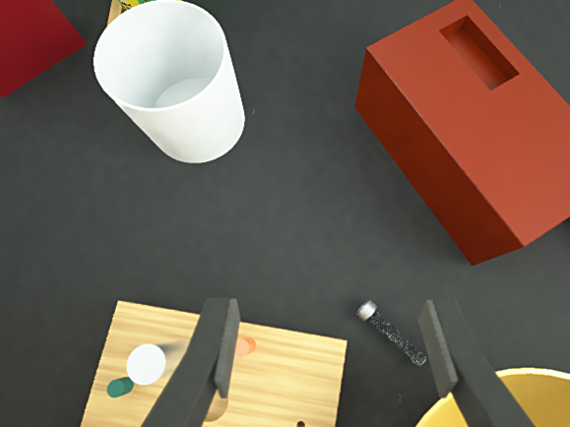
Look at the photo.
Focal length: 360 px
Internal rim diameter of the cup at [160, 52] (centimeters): 7
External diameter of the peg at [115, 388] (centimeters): 1
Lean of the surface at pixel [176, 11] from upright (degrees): 1
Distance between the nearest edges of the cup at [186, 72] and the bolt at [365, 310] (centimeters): 14
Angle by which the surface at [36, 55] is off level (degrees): 90
